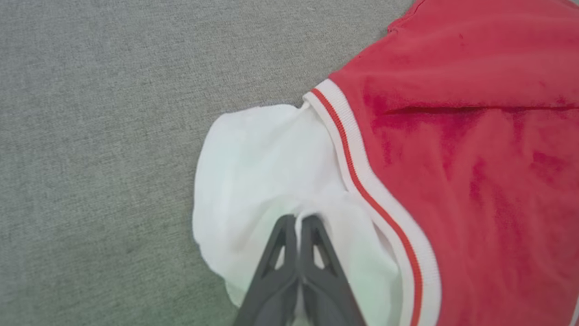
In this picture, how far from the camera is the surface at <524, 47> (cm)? 21.4 centimeters.
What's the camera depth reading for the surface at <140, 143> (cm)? 16.3 centimeters.
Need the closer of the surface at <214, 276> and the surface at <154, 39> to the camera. The surface at <214, 276>.
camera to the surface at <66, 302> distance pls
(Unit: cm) 12.9 centimeters.
